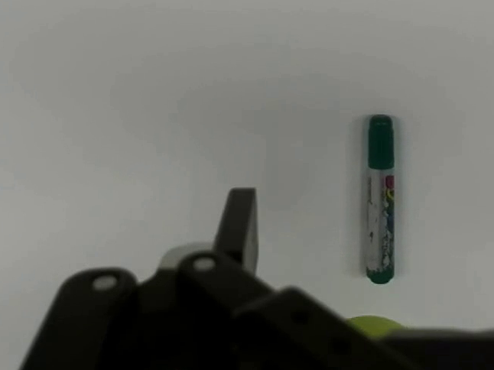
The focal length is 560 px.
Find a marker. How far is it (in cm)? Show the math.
Pixel: (379, 210)
Edges: (379, 115), (379, 283)
Size in the image = 283 - 115 = 168 px
Physical size: about 11.9 cm
Depth = focal length * physical size / size in the image = 560 * 11.9 / 168 = 39.7 cm
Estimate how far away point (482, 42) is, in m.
0.36
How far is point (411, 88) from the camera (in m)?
0.36
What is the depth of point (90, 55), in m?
0.35
